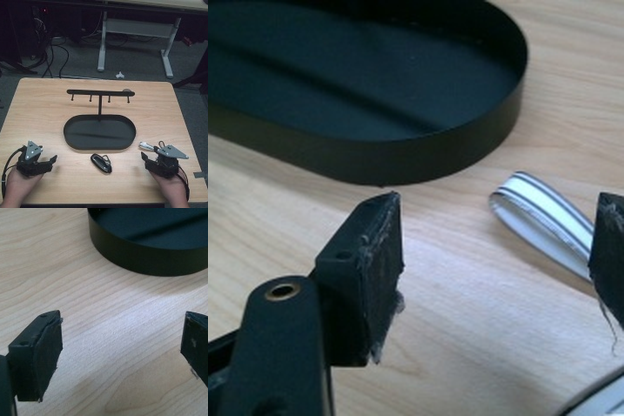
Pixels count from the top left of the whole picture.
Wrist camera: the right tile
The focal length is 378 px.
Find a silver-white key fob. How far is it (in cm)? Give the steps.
Pixel: (546, 222)
Edge pixels: (534, 247), (566, 202)
Span in the image = sqrt((566 - 534)^2 + (247 - 202)^2) = 55 px
True span: about 2.3 cm
Distance from the camera = focal length * true span / span in the image = 378 * 2.3 / 55 = 15.8 cm
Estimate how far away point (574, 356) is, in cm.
13.7
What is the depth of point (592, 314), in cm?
14.7
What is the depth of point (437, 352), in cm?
13.7
